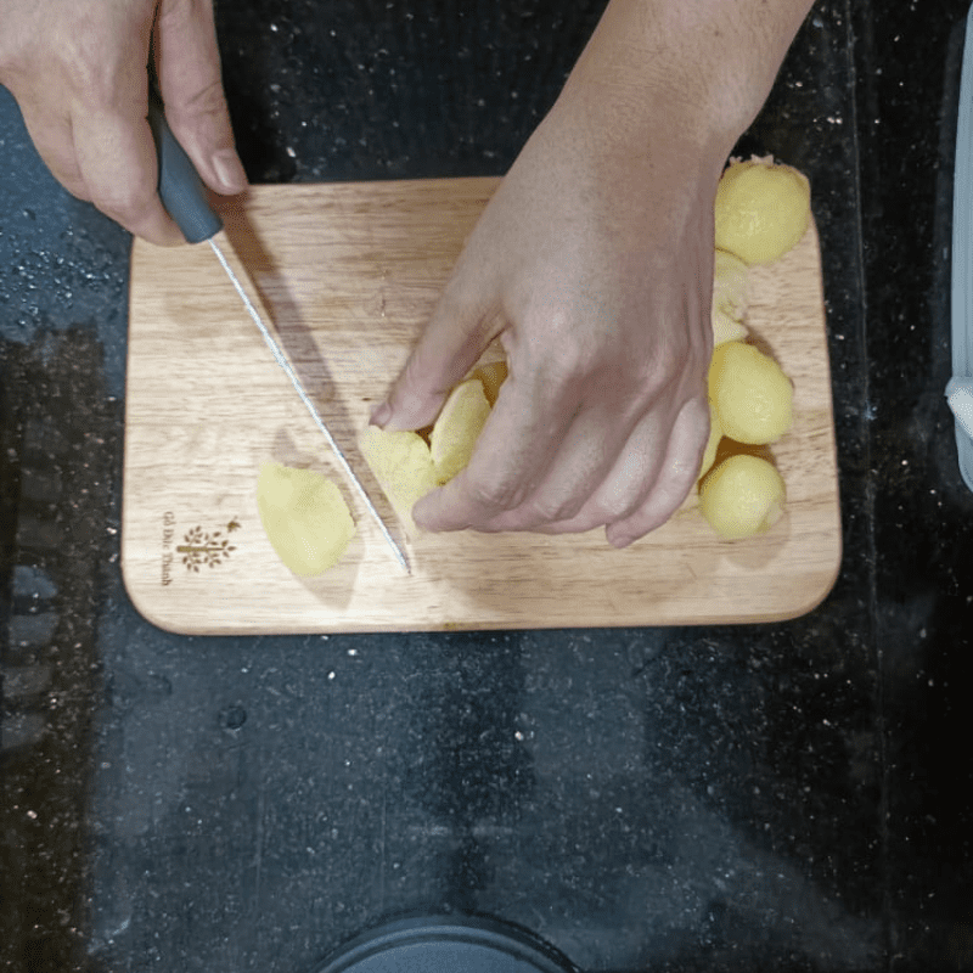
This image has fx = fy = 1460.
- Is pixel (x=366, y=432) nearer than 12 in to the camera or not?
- No
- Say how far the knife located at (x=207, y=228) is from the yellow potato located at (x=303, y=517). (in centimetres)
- They're about 11.5 cm apart.
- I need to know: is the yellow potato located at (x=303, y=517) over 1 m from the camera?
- No
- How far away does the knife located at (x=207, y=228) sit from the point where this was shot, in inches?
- 21.0 in.
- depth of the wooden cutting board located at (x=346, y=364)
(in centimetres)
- Roughly 59.0 cm from the viewpoint.
